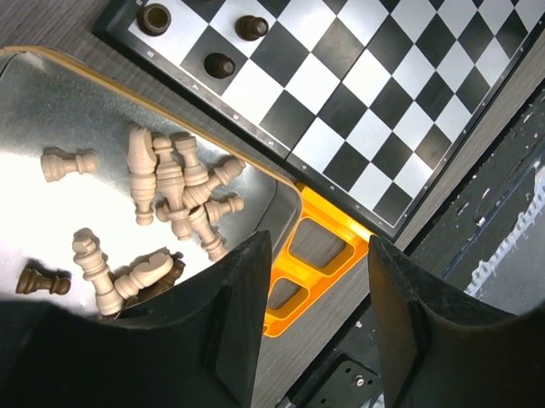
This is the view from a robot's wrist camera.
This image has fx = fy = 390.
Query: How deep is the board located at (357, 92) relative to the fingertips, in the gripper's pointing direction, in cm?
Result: Roughly 17.1 cm ahead of the tips.
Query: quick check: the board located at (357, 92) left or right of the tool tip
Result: Right, I think.
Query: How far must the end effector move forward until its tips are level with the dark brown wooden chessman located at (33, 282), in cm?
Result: Roughly 3.0 cm.
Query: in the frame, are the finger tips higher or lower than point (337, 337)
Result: In the frame, the finger tips appear higher than point (337, 337).
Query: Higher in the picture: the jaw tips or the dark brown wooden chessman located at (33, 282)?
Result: The jaw tips are higher in the picture.
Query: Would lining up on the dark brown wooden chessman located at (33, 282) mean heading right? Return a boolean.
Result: False
